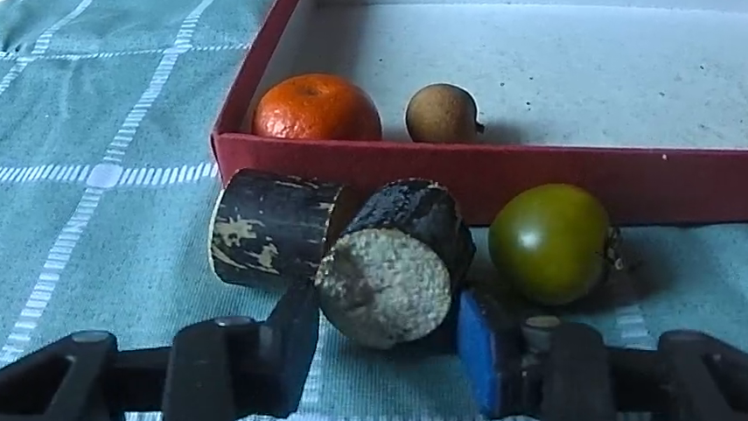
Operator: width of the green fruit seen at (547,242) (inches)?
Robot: 1.3 in.
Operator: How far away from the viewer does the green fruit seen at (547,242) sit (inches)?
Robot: 6.6 in.
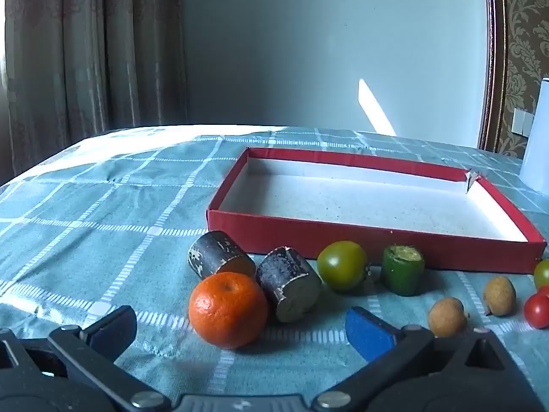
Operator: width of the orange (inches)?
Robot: 1.6 in.
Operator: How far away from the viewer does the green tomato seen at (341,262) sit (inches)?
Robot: 7.8 in.
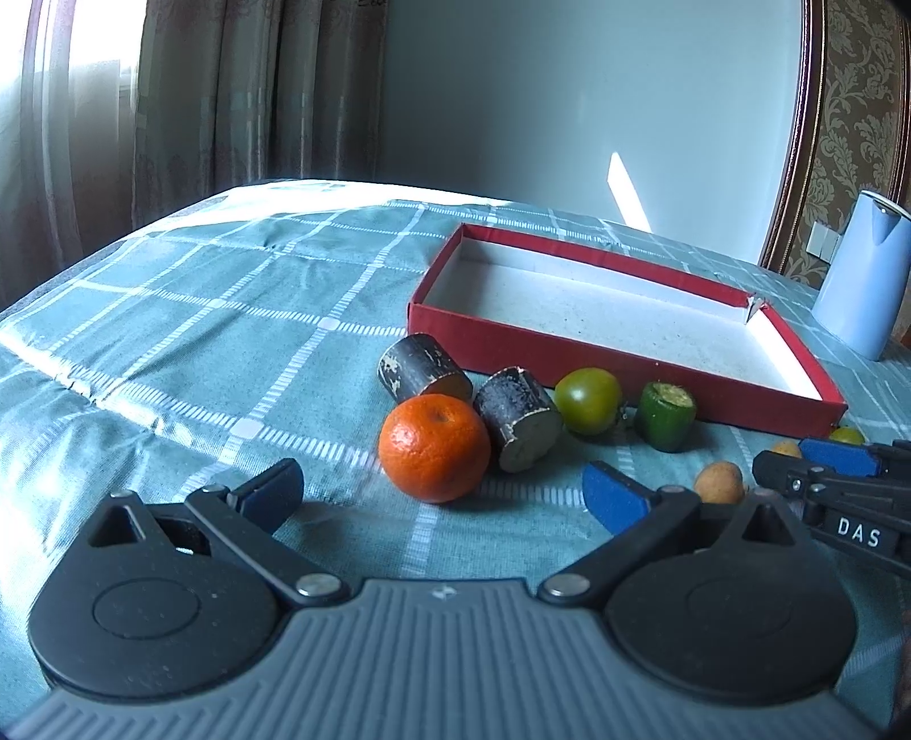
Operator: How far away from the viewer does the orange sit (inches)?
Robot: 5.9 in.
